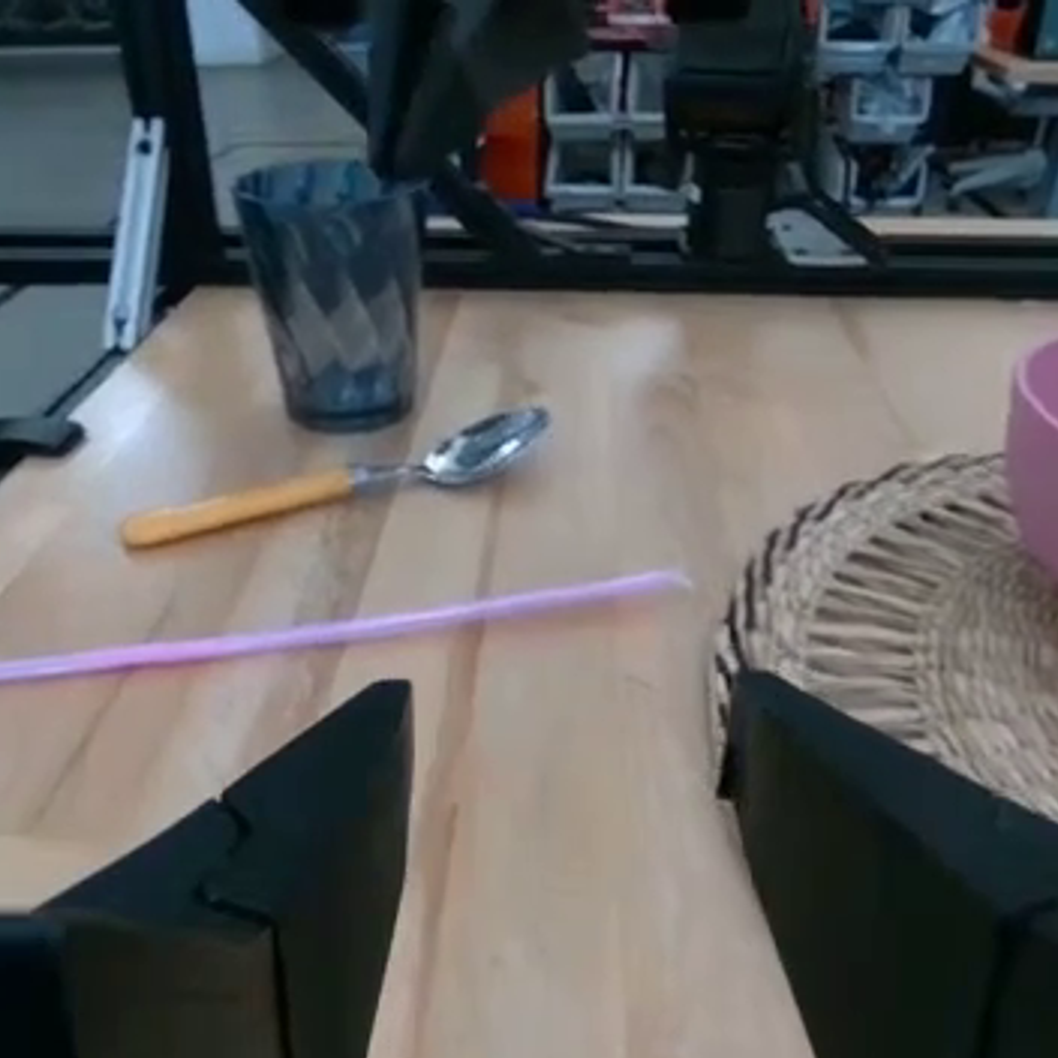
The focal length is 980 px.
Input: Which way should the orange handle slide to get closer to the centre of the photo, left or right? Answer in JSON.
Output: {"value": "right"}
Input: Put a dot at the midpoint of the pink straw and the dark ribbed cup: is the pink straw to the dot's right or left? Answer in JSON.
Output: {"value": "left"}
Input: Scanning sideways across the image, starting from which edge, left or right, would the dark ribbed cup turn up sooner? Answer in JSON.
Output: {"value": "left"}
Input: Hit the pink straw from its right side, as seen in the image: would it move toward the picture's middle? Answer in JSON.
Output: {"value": "no"}
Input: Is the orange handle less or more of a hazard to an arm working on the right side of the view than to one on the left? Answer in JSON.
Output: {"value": "less"}
